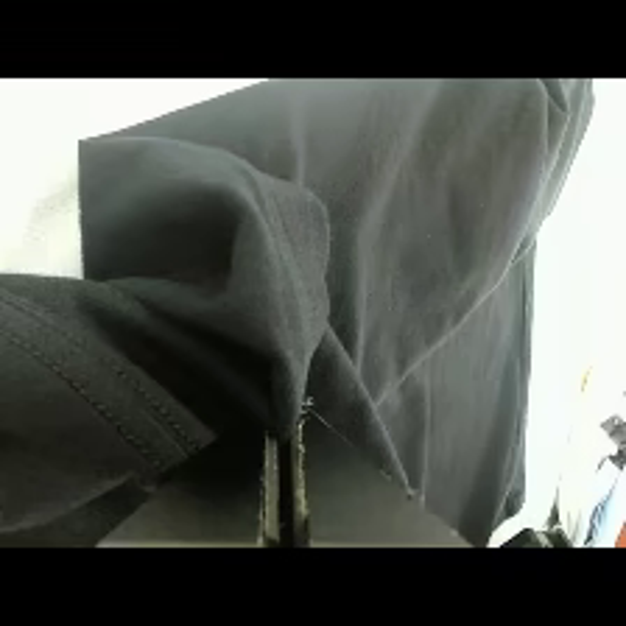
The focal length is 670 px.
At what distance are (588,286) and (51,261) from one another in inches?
19.55

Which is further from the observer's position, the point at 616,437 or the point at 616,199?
the point at 616,437

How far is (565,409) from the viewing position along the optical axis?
629 mm

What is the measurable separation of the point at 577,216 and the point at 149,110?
393 mm

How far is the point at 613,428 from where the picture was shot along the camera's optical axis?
0.775 metres

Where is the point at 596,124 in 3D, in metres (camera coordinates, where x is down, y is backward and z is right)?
(-0.138, -0.462, 0.210)

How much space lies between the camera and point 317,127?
23.2 centimetres

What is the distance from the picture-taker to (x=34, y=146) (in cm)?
16.8

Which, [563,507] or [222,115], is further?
[563,507]

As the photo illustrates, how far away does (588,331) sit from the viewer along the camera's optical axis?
605mm

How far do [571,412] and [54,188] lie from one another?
59.0 centimetres

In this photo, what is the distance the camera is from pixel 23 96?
0.162 meters

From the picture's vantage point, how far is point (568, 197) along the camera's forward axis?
466 millimetres

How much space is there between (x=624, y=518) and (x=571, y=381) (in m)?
0.281

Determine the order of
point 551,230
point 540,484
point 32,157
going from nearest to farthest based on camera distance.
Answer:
point 32,157, point 551,230, point 540,484

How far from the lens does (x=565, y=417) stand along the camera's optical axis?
2.086ft

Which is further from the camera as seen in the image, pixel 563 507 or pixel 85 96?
pixel 563 507

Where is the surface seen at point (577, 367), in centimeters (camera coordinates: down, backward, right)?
(4.0, -61.3, 26.1)

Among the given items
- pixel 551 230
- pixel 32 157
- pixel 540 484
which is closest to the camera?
pixel 32 157

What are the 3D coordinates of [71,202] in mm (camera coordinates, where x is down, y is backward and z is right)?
(-32, -179, -59)

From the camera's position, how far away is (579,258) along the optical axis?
526 mm

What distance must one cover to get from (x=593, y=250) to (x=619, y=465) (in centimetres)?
36.4

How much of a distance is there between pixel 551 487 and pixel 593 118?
1.256 feet
